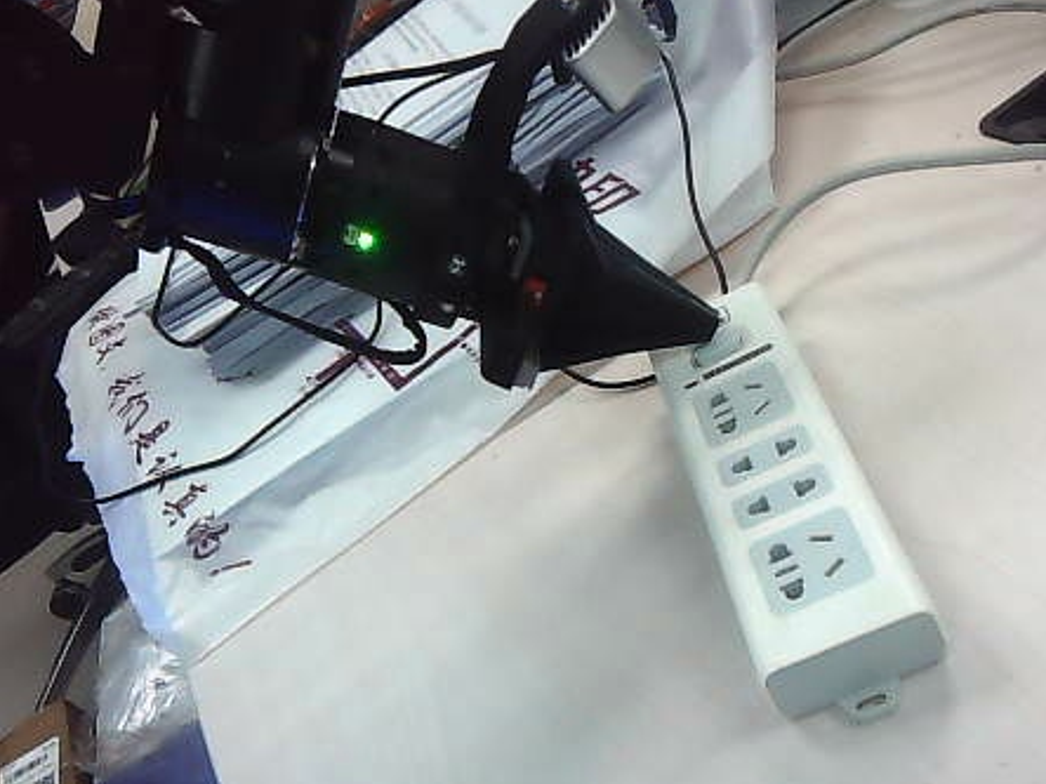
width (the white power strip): 5 centimetres.
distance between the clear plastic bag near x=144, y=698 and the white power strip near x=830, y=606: 111 centimetres.
